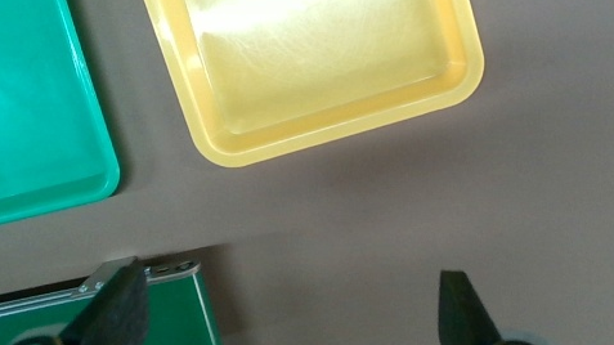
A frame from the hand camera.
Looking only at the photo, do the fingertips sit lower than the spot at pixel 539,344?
No.
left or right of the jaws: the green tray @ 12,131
Left.
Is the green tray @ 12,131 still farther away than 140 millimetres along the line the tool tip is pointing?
Yes.
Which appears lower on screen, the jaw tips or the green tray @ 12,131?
The jaw tips.
